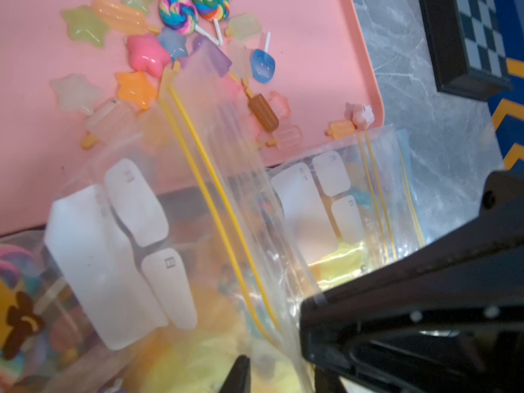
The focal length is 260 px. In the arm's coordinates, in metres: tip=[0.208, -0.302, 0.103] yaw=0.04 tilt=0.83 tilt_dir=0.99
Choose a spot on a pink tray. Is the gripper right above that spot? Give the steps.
Pink tray: at (7, 152)
Going straight down, the gripper lands at: (214, 327)
Gap right in the image ~ -0.108 m
Gap up in the image ~ 0.087 m
Image right, in the arm's axes = (cos(yaw), sin(yaw)) = (cos(0.04), sin(0.04)) = (0.999, 0.040)
Image up, in the arm's axes = (-sin(yaw), cos(yaw)) = (-0.040, 0.999)
Move = gap right * image right + gap up * image up = -0.108 * (0.999, 0.040) + 0.087 * (-0.040, 0.999) = (-0.111, 0.083) m
Target = tip + move = (0.208, -0.302) + (-0.111, 0.083) = (0.097, -0.219) m
Length of the move = sqrt((-0.111)**2 + 0.083**2) = 0.139 m
Lined up (within 0.02 m)? 0.139 >= 0.02, so no
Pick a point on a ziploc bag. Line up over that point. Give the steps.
Ziploc bag: at (343, 190)
Going straight down, the gripper lands at: (214, 327)
Gap right in the image ~ 0.064 m
Gap up in the image ~ 0.081 m
Image right, in the arm's axes = (cos(yaw), sin(yaw)) = (cos(0.04), sin(0.04)) = (0.999, 0.040)
Image up, in the arm's axes = (-sin(yaw), cos(yaw)) = (-0.040, 0.999)
Move = gap right * image right + gap up * image up = 0.064 * (0.999, 0.040) + 0.081 * (-0.040, 0.999) = (0.061, 0.083) m
Target = tip + move = (0.208, -0.302) + (0.061, 0.083) = (0.269, -0.219) m
Length of the move = sqrt(0.061**2 + 0.083**2) = 0.103 m
Lined up before the move (within 0.02 m)? 0.103 >= 0.02, so no
